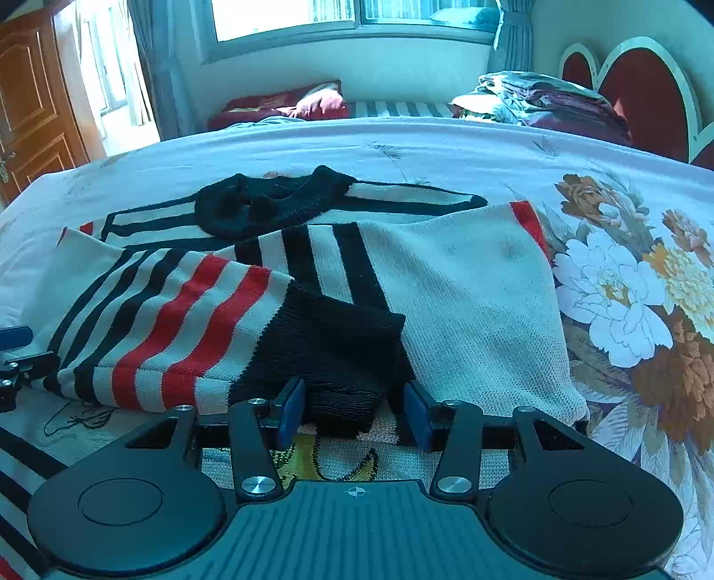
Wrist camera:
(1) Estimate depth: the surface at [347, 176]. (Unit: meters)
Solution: Depth: 0.297 m.
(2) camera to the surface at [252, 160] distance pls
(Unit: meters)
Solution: Roughly 0.373 m from the viewpoint.
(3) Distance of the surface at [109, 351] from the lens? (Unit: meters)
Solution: Close to 0.173 m.
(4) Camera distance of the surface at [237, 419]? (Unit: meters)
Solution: 0.083 m, roughly.
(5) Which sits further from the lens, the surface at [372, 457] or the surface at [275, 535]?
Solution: The surface at [372, 457] is the farther one.
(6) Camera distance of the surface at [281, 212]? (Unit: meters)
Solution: Somewhere near 0.273 m.
